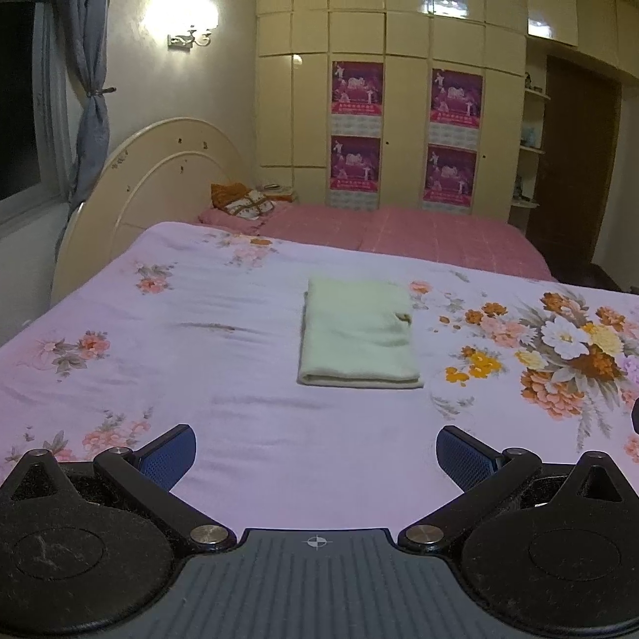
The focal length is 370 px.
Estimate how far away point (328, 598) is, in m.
0.05
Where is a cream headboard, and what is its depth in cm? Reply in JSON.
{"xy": [144, 197], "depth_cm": 147.9}
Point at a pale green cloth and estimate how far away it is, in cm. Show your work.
Location: (359, 332)
Edges: (302, 330), (411, 337)
Span in pixels = sqrt((411 - 302)^2 + (337 - 330)^2) = 109 px
Actual span ≈ 18.4 cm
Distance = focal length * actual span / span in pixels = 370 * 18.4 / 109 = 62.5 cm
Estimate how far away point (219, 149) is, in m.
2.04
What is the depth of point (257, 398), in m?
0.52
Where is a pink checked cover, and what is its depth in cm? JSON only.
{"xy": [416, 231], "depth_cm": 189.5}
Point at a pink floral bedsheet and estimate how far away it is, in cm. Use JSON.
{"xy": [228, 383], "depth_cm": 53.7}
